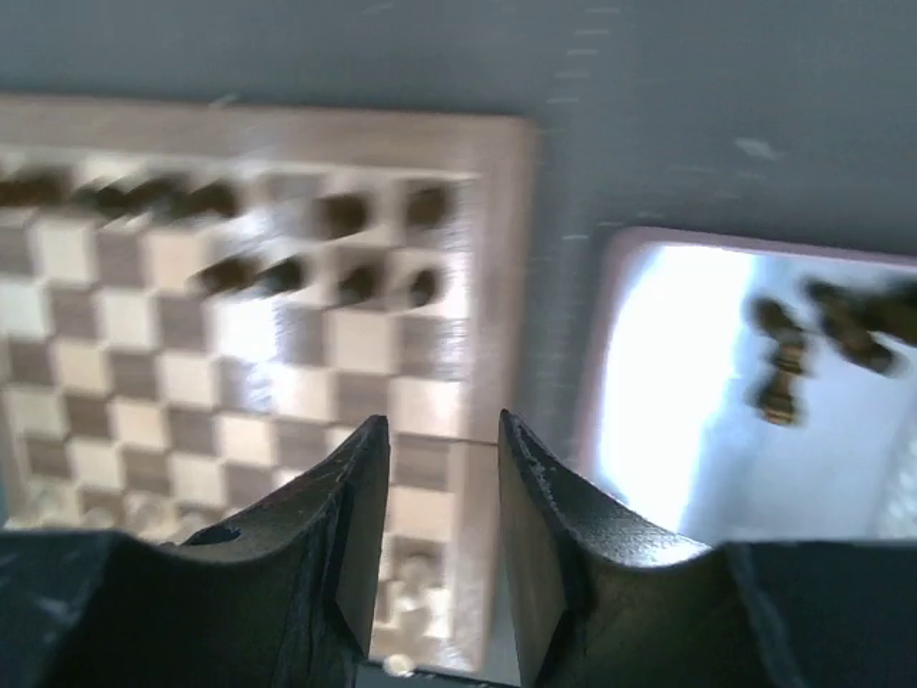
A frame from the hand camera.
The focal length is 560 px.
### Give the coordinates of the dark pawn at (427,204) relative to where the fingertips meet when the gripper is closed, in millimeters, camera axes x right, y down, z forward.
(-9, -81, 87)

